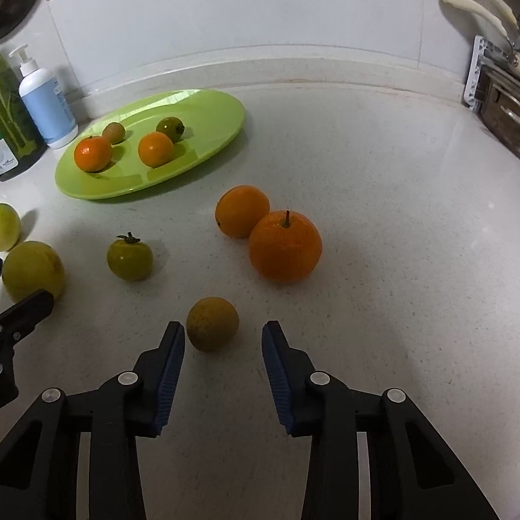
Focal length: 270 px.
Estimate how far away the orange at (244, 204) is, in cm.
16.9
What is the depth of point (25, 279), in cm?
13.7
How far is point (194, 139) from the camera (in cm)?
24.9
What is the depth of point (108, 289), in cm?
17.0
